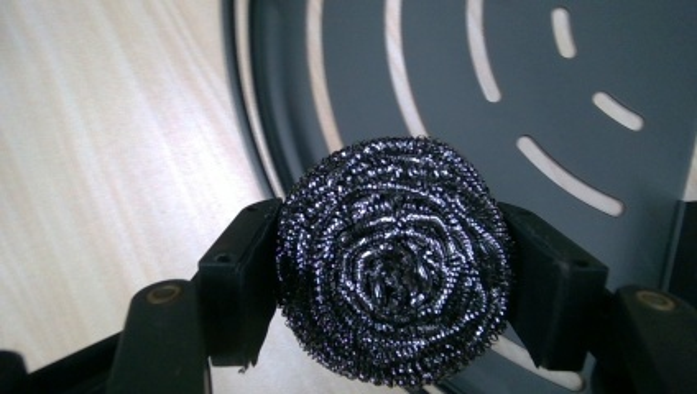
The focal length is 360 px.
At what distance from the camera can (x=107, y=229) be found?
0.618 ft

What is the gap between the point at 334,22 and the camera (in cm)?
18.1

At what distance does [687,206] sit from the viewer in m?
0.156

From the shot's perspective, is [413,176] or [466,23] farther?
[466,23]

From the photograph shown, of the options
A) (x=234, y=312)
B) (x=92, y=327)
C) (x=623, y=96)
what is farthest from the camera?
(x=92, y=327)

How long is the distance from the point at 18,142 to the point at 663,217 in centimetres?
32.9

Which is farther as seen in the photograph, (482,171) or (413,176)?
(482,171)

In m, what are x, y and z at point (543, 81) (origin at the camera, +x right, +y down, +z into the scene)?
(0.093, -0.055, 0.170)

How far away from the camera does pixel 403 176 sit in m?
0.071

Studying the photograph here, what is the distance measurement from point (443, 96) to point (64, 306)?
22.5 cm

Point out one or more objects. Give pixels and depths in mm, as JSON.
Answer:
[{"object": "tray floor", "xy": [526, 91], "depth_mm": 170}, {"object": "round steel-wool scourer", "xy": [393, 260], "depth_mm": 68}]

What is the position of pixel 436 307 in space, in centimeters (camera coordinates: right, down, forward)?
(1.7, 2.1, 6.9)

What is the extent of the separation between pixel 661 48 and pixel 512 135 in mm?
78

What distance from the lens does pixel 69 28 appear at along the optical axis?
197mm

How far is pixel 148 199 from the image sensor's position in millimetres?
187

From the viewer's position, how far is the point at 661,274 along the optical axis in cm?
16.0

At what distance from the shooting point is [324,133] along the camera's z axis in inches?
7.02
